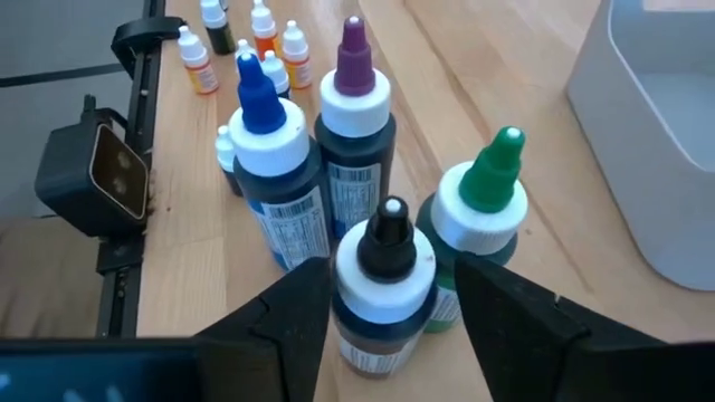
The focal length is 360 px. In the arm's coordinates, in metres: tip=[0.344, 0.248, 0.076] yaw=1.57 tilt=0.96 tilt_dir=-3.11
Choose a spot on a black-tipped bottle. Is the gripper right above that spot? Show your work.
Black-tipped bottle: pixel (390, 296)
Where the gripper would land: (394, 263)
Gap right in the picture ≈ -0.002 m
Gap up in the picture ≈ -0.015 m
Picture right, in the arm's axes = (cos(yaw), sin(yaw)) = (cos(1.57), sin(1.57)) = (0.001, 1.000)
Picture up, in the arm's axes = (-sin(yaw), cos(yaw)) = (-1.000, 0.001)
Move = gap right * picture right + gap up * picture up = -0.002 * (0.001, 1.000) + (-0.015) * (-1.000, 0.001) = (0.015, -0.002) m
Target = tip + move = (0.344, 0.248) + (0.015, -0.002) = (0.359, 0.246) m
Distance to move = sqrt(0.015^2 + (-0.002)^2) = 0.015 m
Lined up (within 0.02 m)? 0.015 < 0.02, so yes
